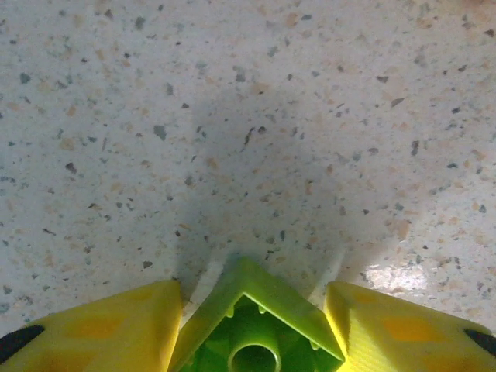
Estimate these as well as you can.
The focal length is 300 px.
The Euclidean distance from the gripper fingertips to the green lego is 17 millimetres.
